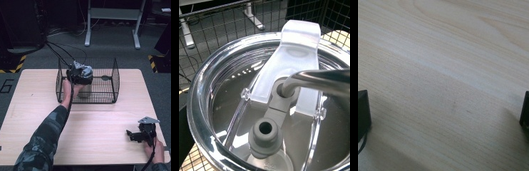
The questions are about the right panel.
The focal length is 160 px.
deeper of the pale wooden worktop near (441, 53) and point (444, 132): the pale wooden worktop near (441, 53)
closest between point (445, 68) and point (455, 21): point (445, 68)
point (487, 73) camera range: 13.2 centimeters
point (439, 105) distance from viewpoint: 11.7 centimeters
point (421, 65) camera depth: 13.1 centimeters
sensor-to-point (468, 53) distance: 14.0 centimeters
